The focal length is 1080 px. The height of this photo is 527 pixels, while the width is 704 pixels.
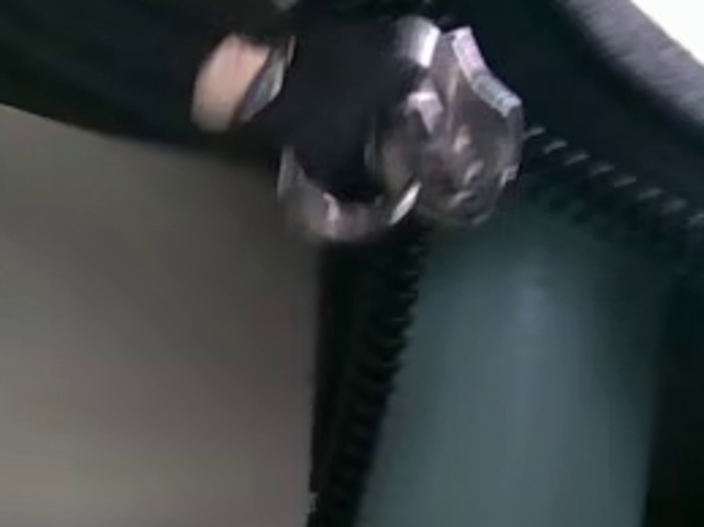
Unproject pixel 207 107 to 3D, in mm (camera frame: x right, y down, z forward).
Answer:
(-10, -11, 76)

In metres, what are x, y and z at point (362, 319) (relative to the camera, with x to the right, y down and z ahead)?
(0.001, 0.004, 0.072)

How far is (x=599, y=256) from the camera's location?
0.232 feet

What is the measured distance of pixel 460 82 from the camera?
68mm

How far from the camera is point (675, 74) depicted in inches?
2.75

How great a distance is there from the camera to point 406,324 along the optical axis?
0.07 metres

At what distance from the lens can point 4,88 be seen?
0.09 m

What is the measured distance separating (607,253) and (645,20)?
0.02m

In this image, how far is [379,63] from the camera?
2.74 inches

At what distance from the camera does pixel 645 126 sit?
7.0 cm

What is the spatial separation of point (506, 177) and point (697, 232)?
0.039 feet

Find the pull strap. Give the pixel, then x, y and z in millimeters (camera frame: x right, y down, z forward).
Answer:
(31,36), at (-25, -18, 81)

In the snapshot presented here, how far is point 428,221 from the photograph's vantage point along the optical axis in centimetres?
7.1

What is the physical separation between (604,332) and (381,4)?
0.086 feet
